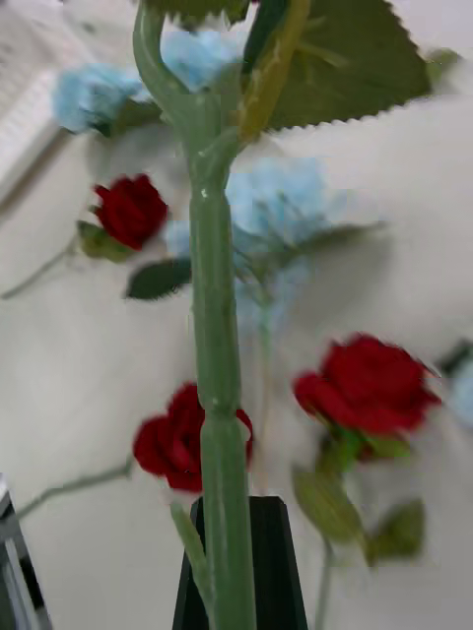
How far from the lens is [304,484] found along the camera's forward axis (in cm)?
24.4

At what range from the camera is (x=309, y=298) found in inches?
13.80

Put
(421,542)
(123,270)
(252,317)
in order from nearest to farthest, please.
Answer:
(421,542) → (252,317) → (123,270)

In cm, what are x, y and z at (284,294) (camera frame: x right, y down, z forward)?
(4.9, -2.0, 36.3)

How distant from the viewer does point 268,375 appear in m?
0.343

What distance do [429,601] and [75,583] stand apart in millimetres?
305

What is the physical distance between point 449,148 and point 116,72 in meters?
0.396

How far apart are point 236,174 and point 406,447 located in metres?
0.235

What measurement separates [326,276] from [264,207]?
99mm

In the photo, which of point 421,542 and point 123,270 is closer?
point 421,542

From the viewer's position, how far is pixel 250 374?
0.352 meters

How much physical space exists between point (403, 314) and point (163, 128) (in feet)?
1.391

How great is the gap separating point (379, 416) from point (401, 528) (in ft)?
0.223

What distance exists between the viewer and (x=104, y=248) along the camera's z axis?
0.488m

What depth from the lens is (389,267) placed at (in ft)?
1.073

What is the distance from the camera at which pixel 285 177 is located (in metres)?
0.291

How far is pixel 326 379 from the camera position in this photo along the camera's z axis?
259 millimetres

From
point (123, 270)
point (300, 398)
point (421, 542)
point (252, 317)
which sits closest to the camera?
point (421, 542)

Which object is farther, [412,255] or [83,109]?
[83,109]

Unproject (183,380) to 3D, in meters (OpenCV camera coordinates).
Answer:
(-0.047, 0.063, 0.382)

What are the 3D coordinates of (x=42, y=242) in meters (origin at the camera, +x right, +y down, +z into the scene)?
(-0.286, -0.112, 0.585)

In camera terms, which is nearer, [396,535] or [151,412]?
[396,535]

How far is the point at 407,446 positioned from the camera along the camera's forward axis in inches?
9.65
